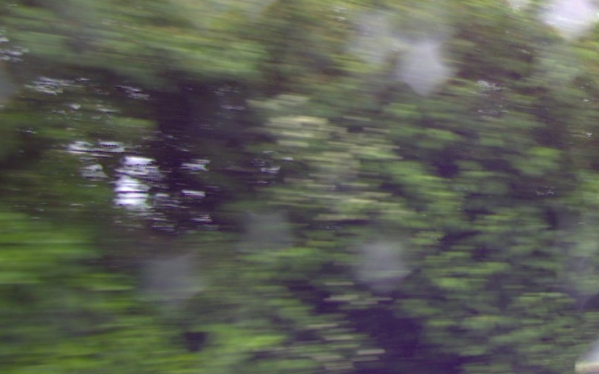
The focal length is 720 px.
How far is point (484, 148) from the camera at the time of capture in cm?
458

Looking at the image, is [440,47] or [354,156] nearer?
[354,156]

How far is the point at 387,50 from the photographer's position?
14.5 feet

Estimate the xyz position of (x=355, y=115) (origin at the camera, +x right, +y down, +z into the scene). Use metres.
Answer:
(0.35, -0.42, 4.44)

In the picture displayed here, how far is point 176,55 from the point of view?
400 cm

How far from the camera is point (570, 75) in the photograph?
14.5ft

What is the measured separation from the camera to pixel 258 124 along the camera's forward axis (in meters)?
4.46

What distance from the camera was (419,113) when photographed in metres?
4.40

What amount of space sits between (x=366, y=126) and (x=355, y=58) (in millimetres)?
514

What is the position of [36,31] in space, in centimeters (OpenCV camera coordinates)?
(-122, -71, 386)

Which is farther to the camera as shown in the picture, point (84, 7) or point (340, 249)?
point (340, 249)

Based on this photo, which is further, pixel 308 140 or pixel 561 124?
pixel 561 124

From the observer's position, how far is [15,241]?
153 inches

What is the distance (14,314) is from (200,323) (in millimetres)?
859

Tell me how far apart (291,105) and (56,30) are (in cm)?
132

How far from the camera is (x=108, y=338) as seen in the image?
4032 millimetres

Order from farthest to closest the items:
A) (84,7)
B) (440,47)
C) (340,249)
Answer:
1. (440,47)
2. (340,249)
3. (84,7)

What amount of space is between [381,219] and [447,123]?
2.56ft

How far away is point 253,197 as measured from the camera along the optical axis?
15.3 ft

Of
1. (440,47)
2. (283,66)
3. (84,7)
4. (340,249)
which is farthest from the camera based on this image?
(440,47)

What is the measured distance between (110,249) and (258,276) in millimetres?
806

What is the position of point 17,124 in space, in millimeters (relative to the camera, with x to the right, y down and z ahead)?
(-1406, -304, 4132)

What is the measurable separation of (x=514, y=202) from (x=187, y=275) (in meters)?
2.22
